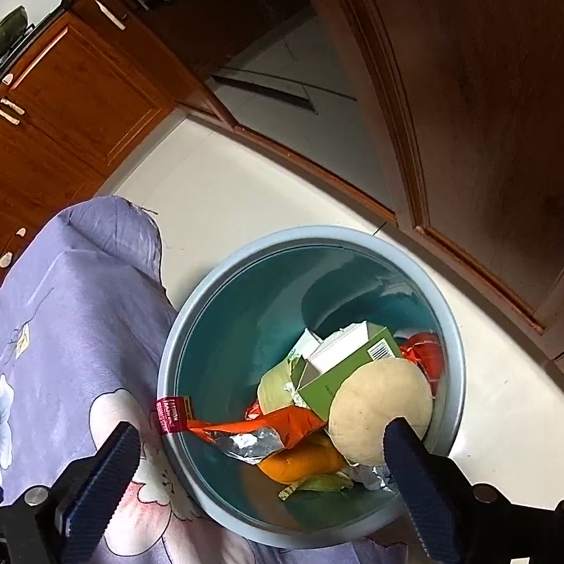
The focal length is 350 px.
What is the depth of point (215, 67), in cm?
55.4
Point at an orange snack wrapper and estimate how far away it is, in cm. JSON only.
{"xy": [246, 441], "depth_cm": 25.1}
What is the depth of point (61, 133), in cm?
97.1
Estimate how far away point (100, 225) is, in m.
0.45
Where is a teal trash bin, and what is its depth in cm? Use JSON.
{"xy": [318, 278], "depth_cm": 30.7}
